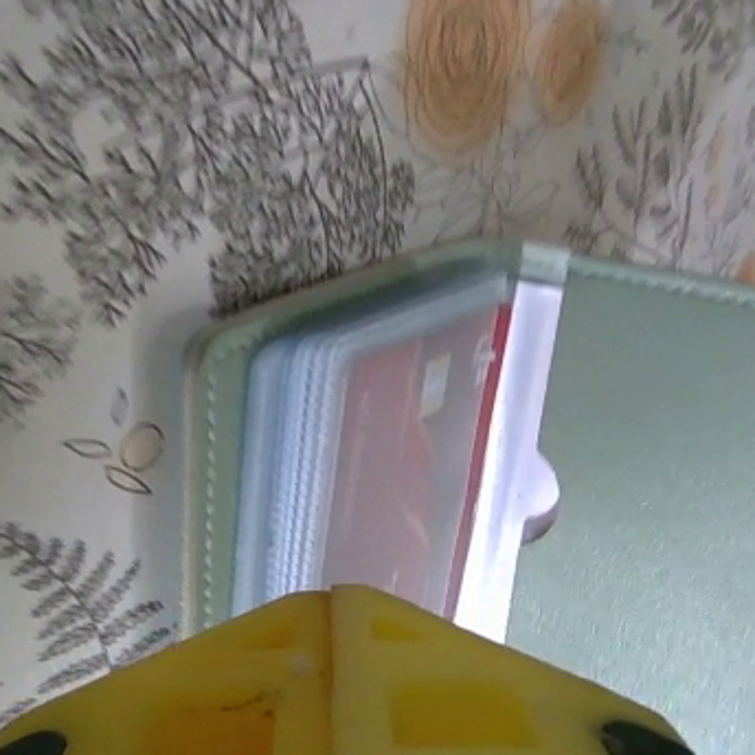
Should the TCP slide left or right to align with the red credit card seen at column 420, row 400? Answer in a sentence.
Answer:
Relative to the gripper, the red credit card seen at column 420, row 400 is on the right.
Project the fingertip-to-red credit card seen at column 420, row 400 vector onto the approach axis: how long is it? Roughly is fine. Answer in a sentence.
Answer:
Only counting the approach direction, the red credit card seen at column 420, row 400 is forward of the fingertip plane by 2 inches.
